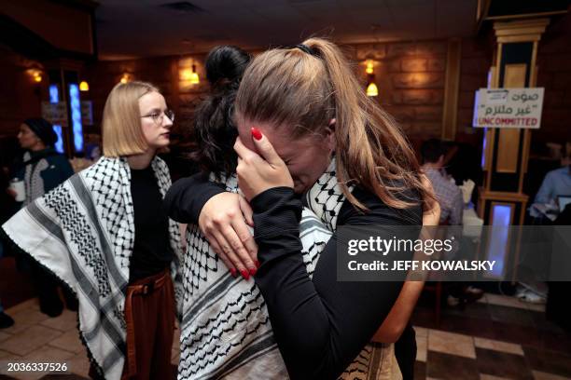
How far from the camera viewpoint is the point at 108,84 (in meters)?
10.2

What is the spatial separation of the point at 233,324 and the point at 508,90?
357 centimetres

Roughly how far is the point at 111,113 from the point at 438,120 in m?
6.78

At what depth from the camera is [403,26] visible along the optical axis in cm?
621

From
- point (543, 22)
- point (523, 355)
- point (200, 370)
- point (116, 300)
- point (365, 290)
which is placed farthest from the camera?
point (543, 22)

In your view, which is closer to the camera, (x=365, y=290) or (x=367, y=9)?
(x=365, y=290)

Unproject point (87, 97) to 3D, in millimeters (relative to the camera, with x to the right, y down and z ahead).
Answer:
(-5223, -2446, 10320)

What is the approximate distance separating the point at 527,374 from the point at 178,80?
881 cm

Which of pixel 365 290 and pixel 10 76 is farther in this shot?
pixel 10 76

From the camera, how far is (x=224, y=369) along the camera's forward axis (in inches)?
27.0

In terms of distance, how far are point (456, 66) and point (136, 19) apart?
549 cm

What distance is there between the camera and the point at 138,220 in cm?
176

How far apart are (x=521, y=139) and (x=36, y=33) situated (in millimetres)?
5201

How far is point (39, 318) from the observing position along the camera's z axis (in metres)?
3.10

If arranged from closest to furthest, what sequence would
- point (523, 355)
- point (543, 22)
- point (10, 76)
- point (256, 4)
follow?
point (523, 355), point (543, 22), point (256, 4), point (10, 76)

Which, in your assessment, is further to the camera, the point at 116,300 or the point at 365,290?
the point at 116,300

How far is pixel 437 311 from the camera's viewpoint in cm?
301

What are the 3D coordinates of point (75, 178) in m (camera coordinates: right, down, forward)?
(-0.90, -0.05, 1.67)

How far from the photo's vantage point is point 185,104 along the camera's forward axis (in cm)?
930

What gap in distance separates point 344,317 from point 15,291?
13.3 feet

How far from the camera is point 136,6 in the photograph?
4.97 meters

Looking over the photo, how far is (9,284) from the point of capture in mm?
3766

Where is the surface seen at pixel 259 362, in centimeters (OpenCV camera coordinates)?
(-4, 30, 67)
